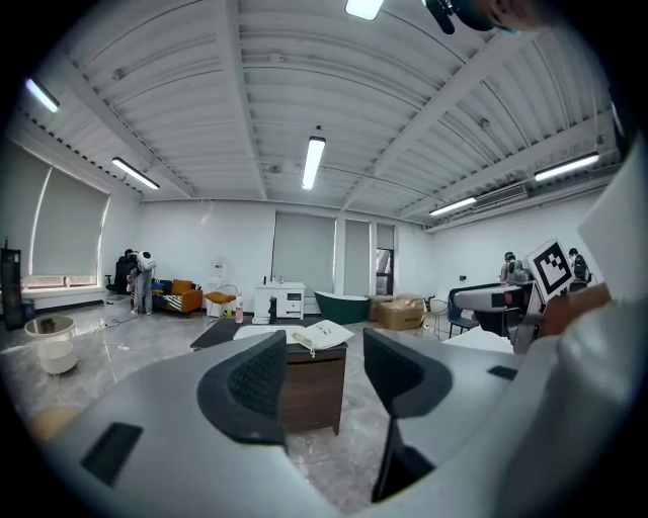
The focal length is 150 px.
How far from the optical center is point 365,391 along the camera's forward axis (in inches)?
44.93

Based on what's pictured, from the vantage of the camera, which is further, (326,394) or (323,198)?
(323,198)

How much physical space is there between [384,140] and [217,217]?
3661mm

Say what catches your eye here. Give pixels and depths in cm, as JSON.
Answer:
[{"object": "bag", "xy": [324, 333], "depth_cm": 77.2}]

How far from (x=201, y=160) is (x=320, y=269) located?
327.1 cm

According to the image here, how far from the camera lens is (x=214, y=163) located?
201.2 centimetres

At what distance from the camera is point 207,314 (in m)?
2.644

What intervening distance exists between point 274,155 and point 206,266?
2764 millimetres

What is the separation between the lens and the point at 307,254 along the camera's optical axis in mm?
3629

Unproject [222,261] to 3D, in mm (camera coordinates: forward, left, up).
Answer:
(3056, 2264, -76)

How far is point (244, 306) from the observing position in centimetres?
307.7

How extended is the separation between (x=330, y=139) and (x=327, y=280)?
290.3cm

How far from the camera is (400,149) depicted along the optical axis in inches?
61.95

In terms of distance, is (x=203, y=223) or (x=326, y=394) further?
(x=203, y=223)

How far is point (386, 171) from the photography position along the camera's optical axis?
2317 millimetres

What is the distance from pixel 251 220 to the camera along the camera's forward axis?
130.31 inches

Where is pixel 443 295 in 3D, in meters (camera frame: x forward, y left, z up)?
(3.679, -3.485, -1.097)

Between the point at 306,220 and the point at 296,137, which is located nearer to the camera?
the point at 296,137
